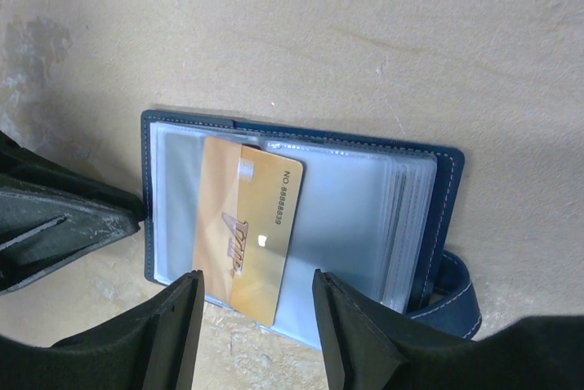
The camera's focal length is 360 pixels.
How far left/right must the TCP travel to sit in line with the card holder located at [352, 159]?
Estimate: 1.6 inches right.
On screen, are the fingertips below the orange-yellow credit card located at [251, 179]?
Yes.
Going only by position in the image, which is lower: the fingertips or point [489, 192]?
In the image, the fingertips appear lower than point [489, 192].
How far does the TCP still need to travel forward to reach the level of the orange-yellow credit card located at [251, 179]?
Approximately 2.2 inches.
